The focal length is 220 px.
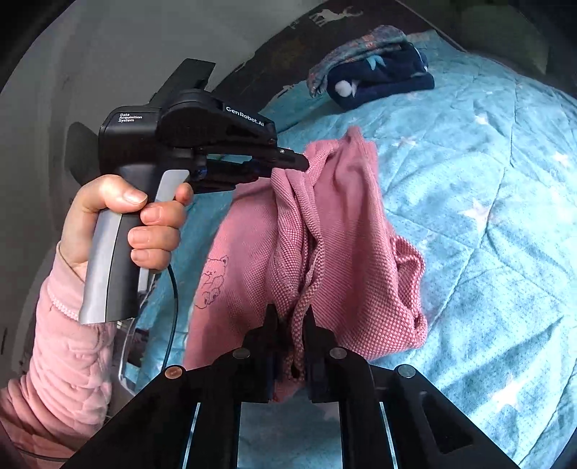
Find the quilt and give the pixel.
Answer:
[487,223]

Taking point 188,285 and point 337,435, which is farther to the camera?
point 188,285

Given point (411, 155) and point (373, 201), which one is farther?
point (411, 155)

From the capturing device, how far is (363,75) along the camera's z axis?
273 millimetres

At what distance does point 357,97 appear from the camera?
31.0 cm

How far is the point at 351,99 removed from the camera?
0.317 m

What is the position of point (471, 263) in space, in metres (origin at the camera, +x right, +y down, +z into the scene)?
(0.130, 0.008, 0.121)

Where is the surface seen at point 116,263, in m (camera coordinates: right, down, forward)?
(-0.093, 0.006, 0.093)

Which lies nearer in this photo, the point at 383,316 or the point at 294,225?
the point at 383,316

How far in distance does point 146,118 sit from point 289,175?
11.5 centimetres

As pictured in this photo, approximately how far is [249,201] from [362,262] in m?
0.129

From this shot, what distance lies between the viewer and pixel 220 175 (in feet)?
0.543

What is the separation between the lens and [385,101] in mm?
287

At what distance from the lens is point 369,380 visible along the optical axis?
65 mm

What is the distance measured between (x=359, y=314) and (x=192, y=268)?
349mm

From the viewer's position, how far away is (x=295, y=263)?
135mm

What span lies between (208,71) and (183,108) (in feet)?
0.244

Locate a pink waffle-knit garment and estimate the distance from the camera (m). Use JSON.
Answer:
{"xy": [346, 231], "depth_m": 0.159}

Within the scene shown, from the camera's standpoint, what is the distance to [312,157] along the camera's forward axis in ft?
0.684
